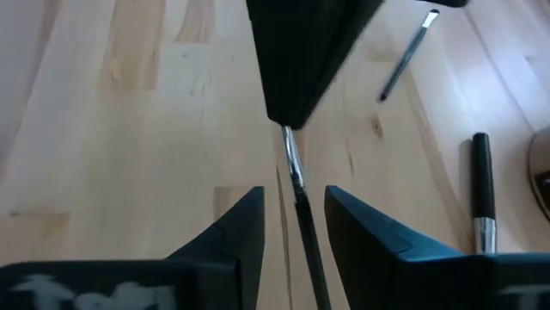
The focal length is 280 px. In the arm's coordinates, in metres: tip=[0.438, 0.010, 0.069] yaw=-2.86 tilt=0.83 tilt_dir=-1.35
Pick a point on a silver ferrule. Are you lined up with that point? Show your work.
Silver ferrule: pixel (484, 223)
Spot straight below the gripper: (282, 235)
Gap right in the picture ≈ 0.137 m
Gap up in the picture ≈ 0.009 m
Picture right, in the arm's axes = (cos(yaw), sin(yaw)) = (cos(-2.86), sin(-2.86)) = (-0.961, -0.278)
Picture up, in the arm's axes = (-sin(yaw), cos(yaw)) = (0.278, -0.961)
Move = gap right × picture right + gap up × picture up = 0.137 × (-0.961, -0.278) + 0.009 × (0.278, -0.961) = (-0.129, -0.047) m
New position = tip + move = (0.438, 0.010) + (-0.129, -0.047) = (0.309, -0.037) m
Distance to move = √((-0.129)² + (-0.047)²) = 0.137 m
Lined up (within 0.02 m)? 0.137 ≥ 0.02, so no
